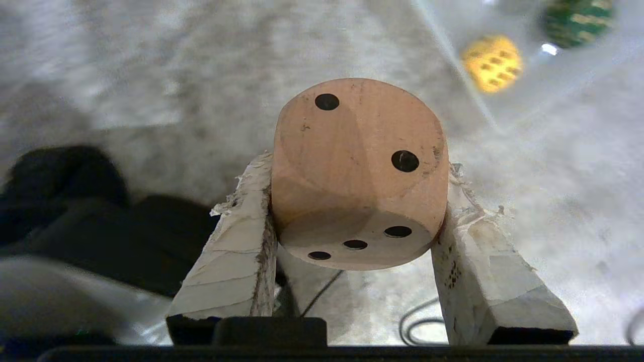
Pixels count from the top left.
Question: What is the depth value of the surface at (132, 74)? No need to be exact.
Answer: 41 centimeters.

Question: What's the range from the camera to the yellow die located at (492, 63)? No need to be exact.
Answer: 36 centimeters.

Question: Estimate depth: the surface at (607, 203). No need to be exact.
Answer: 54 centimeters.

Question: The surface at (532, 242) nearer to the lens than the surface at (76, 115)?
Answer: No.

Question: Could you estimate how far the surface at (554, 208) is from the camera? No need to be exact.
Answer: 54 centimeters.

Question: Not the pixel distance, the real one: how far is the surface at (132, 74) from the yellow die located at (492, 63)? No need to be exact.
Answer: 44 centimeters.

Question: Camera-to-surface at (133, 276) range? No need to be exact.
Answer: 27 centimeters.

